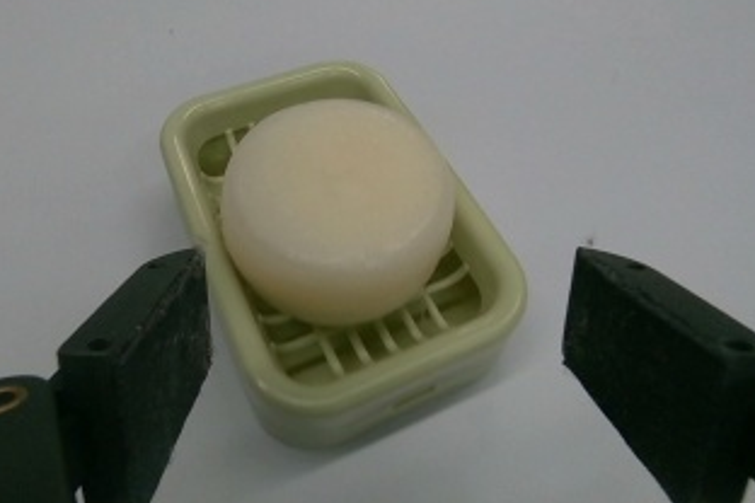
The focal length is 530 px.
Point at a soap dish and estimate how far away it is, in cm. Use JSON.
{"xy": [494, 313], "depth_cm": 14.5}
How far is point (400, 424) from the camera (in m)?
0.16
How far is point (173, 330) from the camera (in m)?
0.08
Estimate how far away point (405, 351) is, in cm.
13.9
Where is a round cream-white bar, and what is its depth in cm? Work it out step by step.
Pixel: (339, 209)
Endpoints: (221, 196), (451, 229)
Apparent size = sqrt((451 - 221)^2 + (229 - 196)^2) = 232 px
True size: about 6.6 cm
Depth = focal length * true size / apparent size = 530 * 6.6 / 232 = 15.1 cm
